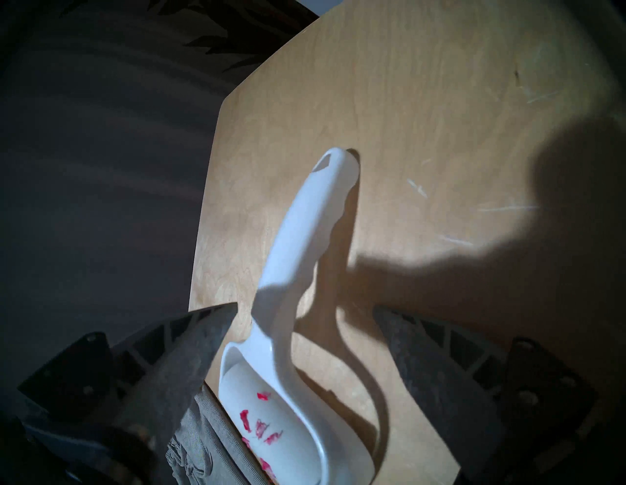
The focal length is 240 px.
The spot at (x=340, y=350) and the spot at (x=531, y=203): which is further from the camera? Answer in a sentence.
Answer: From the camera's viewpoint, the farther of the spot at (x=340, y=350) and the spot at (x=531, y=203) is the spot at (x=340, y=350).
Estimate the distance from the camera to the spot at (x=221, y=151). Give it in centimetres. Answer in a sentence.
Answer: From the lens, the spot at (x=221, y=151) is about 33.9 cm away.
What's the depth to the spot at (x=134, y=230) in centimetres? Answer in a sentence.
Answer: The spot at (x=134, y=230) has a depth from the camera of 80.4 cm.
